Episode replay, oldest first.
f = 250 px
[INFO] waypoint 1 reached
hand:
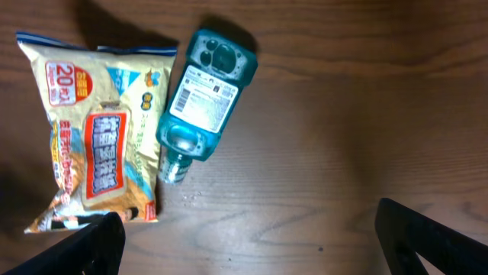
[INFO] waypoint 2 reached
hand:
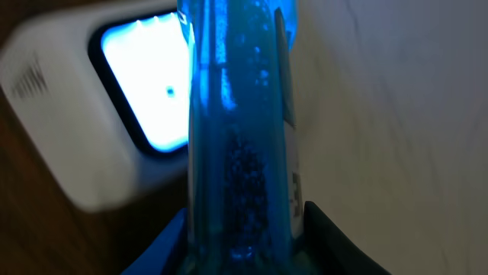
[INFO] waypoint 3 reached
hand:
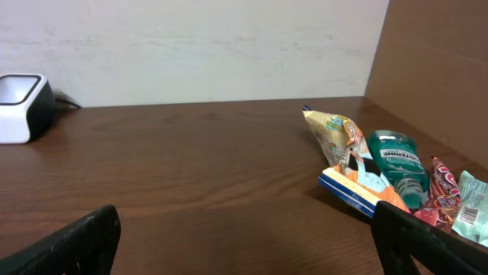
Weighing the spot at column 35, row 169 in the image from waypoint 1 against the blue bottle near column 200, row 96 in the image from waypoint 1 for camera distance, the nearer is the blue bottle near column 200, row 96 in the image from waypoint 1.
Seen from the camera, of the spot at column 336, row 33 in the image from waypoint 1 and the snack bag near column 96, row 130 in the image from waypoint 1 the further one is the spot at column 336, row 33 in the image from waypoint 1.
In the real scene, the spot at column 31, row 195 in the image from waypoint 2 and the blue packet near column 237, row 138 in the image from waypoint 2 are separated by 5.3 in, point to point.
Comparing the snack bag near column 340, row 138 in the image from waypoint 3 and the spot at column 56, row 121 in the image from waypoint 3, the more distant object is the spot at column 56, row 121 in the image from waypoint 3.
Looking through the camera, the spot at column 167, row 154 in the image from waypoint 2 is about 4.7 in away.
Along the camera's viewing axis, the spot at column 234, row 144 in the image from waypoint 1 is 12.5 in out.
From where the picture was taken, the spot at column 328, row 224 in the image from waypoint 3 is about 12.2 in away.
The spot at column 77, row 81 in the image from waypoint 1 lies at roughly 8.5 in from the camera.
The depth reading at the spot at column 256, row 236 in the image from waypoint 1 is 14.2 in.
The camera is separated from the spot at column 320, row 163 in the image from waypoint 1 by 13.0 in.
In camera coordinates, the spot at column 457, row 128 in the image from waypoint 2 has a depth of 5.7 in.
